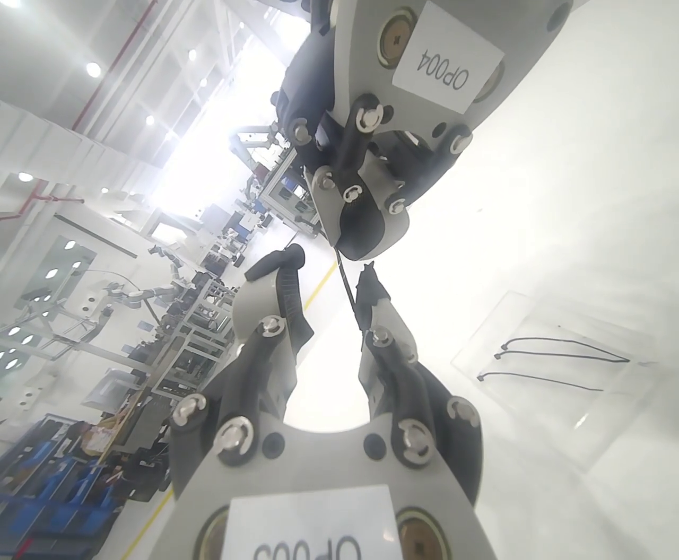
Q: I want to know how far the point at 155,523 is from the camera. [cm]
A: 232
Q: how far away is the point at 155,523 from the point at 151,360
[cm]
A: 194
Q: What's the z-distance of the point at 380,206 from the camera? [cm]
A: 12
